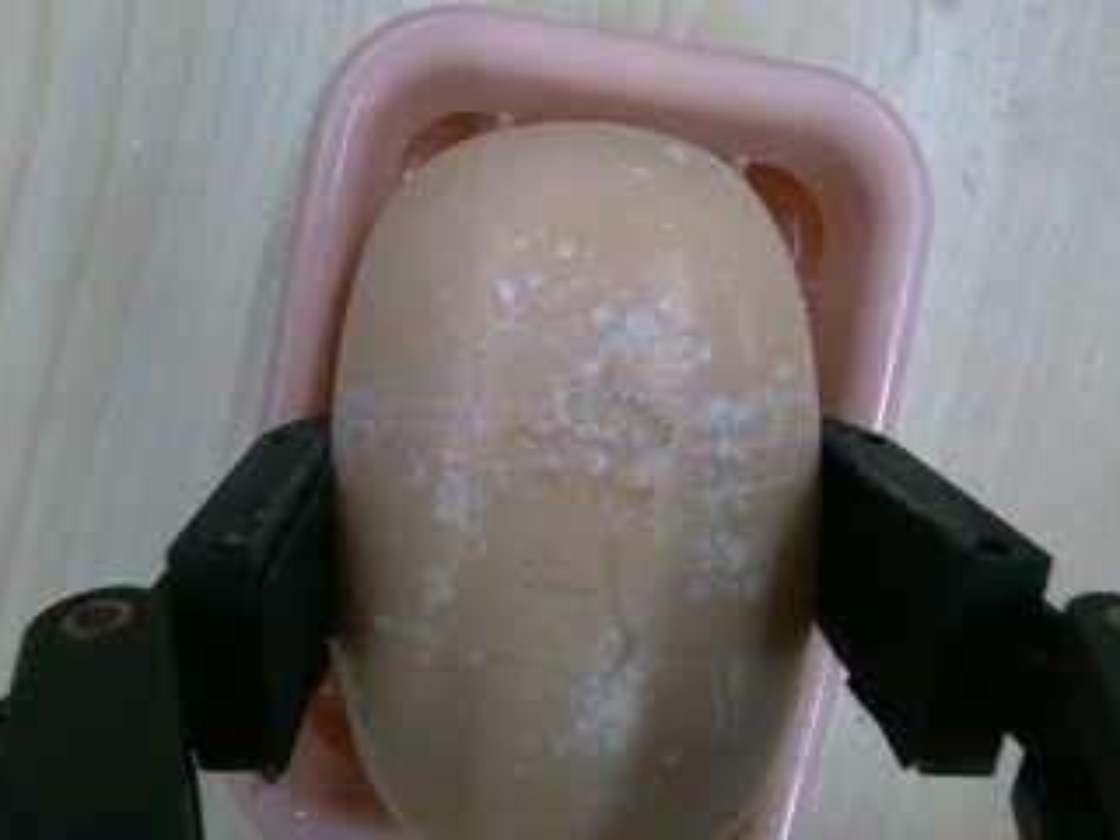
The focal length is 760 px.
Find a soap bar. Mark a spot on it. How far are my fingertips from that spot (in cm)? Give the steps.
Where the fingertips would meet: pixel (565, 470), depth: about 11.4 cm
Soap bar: pixel (575, 446), depth: about 7.3 cm
Ahead = object depth - fingertip depth = 7.3 - 11.4 = -4.1 cm
Right of the fingertips: about -0.2 cm
Down from the fingertips: about -0.5 cm
Total distance = sqrt(ahead^2 + right^2 + down^2) = sqrt((-4.1)^2 + (-0.2)^2 + (-0.5)^2) = 4.1 cm
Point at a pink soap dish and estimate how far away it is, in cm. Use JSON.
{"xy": [456, 75], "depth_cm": 10.3}
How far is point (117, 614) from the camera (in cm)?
6.6
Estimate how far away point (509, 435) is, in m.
0.073
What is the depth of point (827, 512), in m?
0.086
